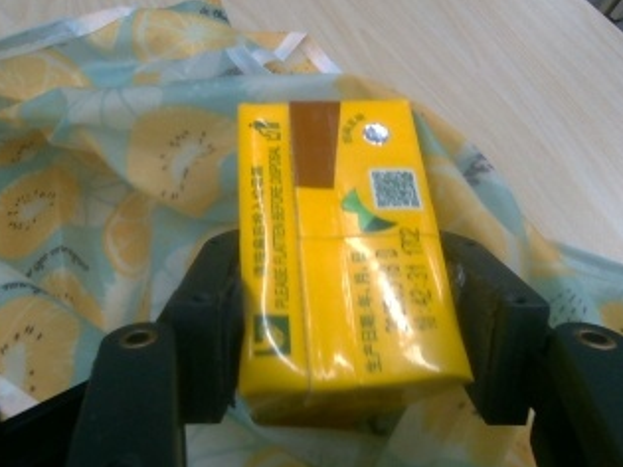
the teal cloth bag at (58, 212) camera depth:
18.9 cm
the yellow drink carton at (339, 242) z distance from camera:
8.7 cm
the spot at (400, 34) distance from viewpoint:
27.7 cm
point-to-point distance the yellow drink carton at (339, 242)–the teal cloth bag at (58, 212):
15.8 cm
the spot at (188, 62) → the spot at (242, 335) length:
13.1 cm
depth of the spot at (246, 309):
8.1 cm
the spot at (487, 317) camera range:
7.5 cm
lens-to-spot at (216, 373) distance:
7.1 cm
